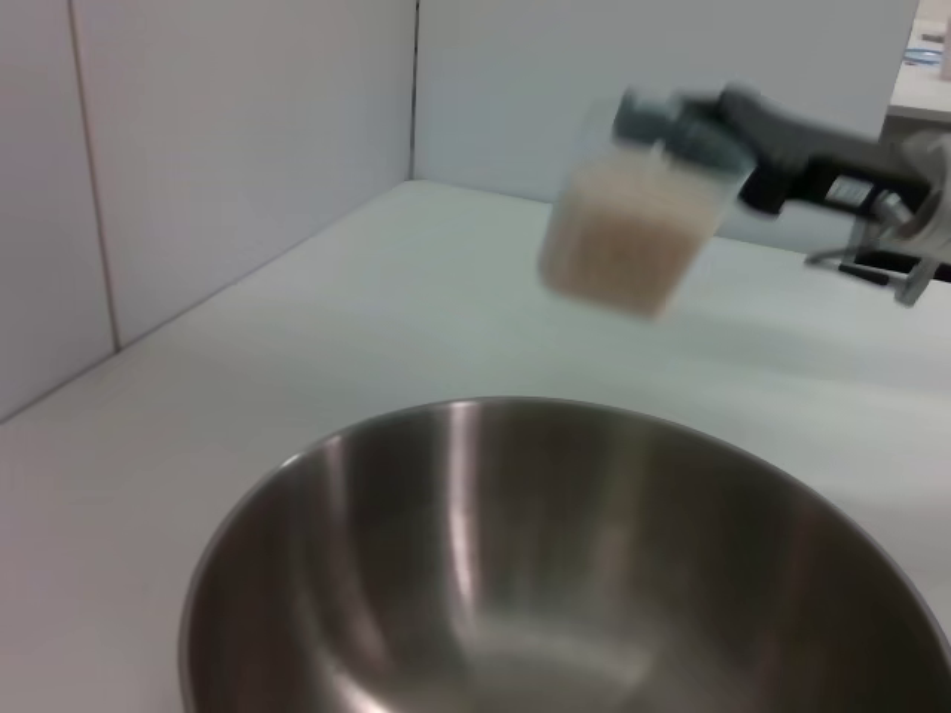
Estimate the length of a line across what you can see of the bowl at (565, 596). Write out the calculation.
True size ≈ 21.9 cm
Edge pixels: (202, 555), (887, 555)
Apparent size = 887 − 202 = 685 px
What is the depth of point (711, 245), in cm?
76.6
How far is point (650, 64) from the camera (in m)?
0.752
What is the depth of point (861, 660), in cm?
29.9
